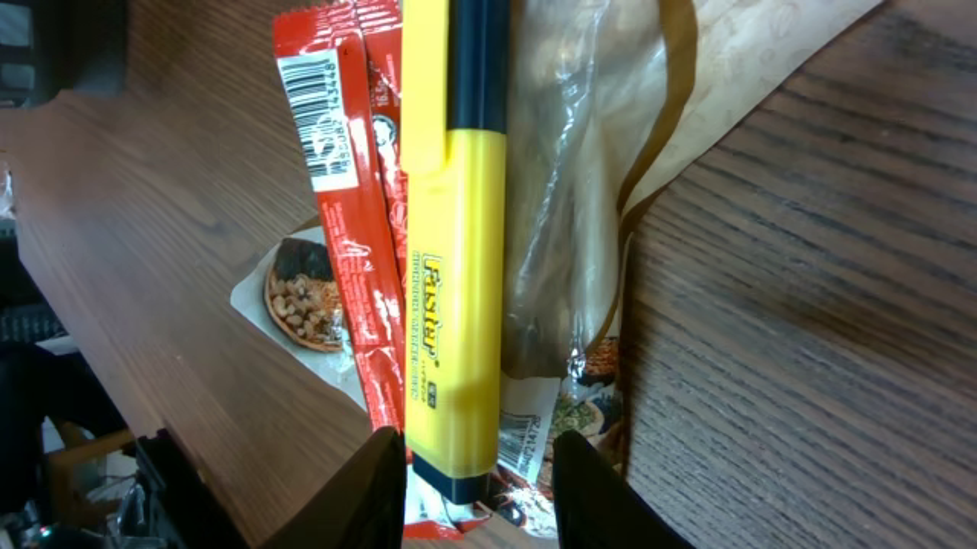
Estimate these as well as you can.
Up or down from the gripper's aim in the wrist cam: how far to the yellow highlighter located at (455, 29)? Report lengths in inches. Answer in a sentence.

According to the wrist camera, the yellow highlighter sits relative to the claw's center line at 2.9 inches up.

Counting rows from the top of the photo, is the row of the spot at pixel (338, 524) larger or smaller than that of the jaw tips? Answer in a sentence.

The row number is larger for the spot at pixel (338, 524).

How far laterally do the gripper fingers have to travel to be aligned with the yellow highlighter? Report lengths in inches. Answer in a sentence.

For the fingers to line up with the yellow highlighter, the hand should shift 0.2 inches to the left.

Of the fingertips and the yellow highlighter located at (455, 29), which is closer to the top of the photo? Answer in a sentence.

The yellow highlighter located at (455, 29) is nearer the top of the photo than the fingertips.

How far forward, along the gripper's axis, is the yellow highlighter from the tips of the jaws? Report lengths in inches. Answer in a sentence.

Ignoring sideways offset, the yellow highlighter is ahead of the fingertips along the tool axis by 1.3 inches.

